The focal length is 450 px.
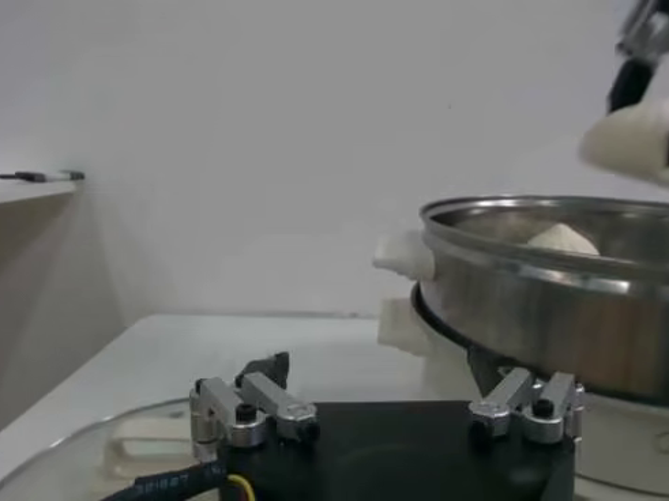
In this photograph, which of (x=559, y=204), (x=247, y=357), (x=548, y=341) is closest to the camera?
(x=548, y=341)

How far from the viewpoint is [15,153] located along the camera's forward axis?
2.360 feet

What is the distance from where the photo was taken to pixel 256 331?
68.1 cm

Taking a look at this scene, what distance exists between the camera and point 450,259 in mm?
295

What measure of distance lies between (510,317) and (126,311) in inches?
26.87

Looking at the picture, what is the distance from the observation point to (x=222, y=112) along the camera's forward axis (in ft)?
2.224

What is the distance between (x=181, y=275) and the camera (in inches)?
29.19

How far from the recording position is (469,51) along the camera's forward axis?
628 millimetres

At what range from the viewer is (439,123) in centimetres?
65.4

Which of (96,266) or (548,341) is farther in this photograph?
(96,266)

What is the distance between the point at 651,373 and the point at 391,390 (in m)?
0.327

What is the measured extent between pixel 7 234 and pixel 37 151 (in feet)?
0.494

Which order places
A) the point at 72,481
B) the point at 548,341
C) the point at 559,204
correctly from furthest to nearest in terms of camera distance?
the point at 559,204 → the point at 72,481 → the point at 548,341

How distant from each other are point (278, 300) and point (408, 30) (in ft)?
1.469

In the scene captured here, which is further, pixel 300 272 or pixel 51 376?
pixel 51 376

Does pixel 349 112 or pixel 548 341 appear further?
pixel 349 112

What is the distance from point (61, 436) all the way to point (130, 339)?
220mm

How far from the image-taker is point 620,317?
8.63 inches

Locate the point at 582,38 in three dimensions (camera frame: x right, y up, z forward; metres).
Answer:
(0.345, 0.294, 0.611)

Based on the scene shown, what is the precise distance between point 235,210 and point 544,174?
0.473 m

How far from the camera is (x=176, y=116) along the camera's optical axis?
0.686 metres

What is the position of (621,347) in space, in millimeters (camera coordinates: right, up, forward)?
(147, -50, 221)

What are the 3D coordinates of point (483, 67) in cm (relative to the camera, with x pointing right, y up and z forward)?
(21.1, 25.9, 63.1)
